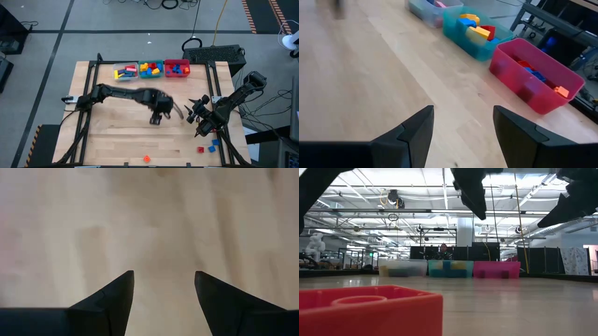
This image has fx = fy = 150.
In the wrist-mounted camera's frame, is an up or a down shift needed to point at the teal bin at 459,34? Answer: up
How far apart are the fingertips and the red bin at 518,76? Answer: about 0.260 m
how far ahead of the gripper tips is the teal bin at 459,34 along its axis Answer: about 0.339 m
